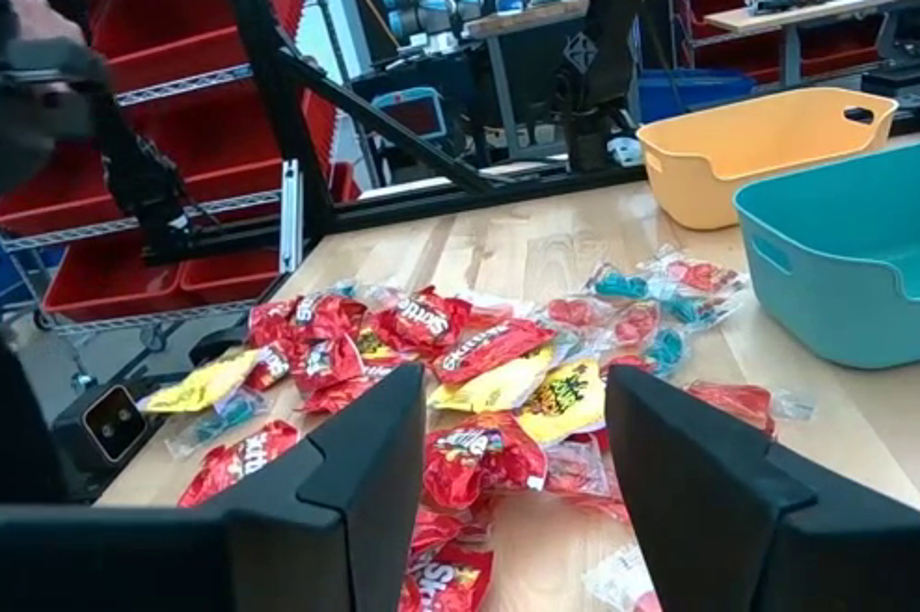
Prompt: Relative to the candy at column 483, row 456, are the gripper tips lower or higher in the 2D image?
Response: Higher.

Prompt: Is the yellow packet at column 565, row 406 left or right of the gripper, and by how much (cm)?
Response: 5.0 centimeters right.

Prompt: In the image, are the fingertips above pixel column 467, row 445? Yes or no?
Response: Yes.

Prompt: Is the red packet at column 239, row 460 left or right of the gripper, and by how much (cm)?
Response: 14.9 centimeters left.

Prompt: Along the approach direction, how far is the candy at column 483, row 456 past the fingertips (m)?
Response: Approximately 0.147 meters.

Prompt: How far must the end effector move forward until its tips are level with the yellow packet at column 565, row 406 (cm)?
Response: Approximately 20.5 centimeters.

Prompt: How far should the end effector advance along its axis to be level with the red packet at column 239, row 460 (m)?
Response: Approximately 0.217 meters.

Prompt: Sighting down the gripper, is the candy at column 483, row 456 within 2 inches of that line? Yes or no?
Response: No.

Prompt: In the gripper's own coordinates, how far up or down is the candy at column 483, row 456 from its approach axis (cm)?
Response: 12.6 centimeters down.

